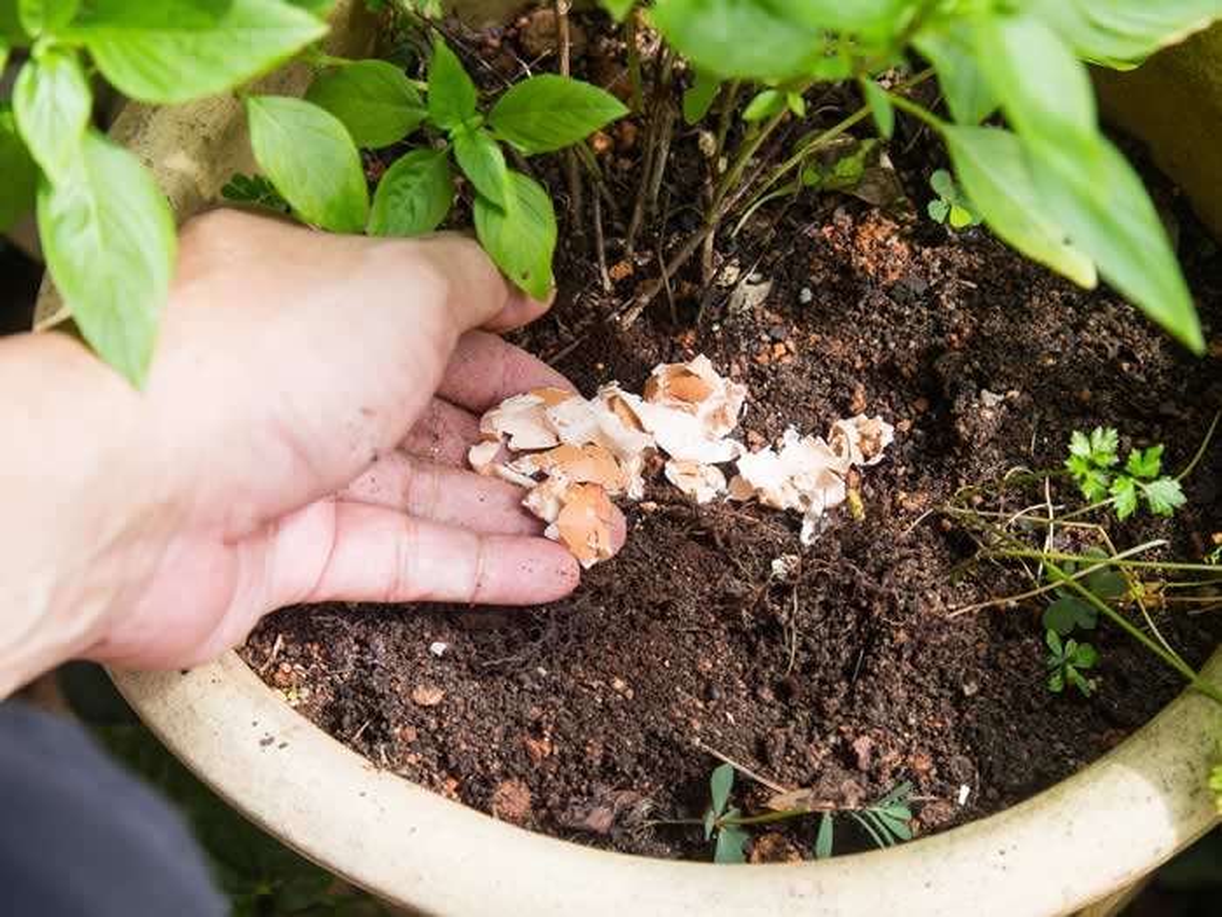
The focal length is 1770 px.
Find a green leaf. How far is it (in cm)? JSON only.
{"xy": [110, 252], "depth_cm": 32.4}
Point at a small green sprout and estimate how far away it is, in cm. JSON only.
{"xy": [1126, 481], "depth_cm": 41.5}
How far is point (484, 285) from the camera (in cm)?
40.8
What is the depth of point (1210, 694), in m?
0.386
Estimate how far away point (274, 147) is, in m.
0.360
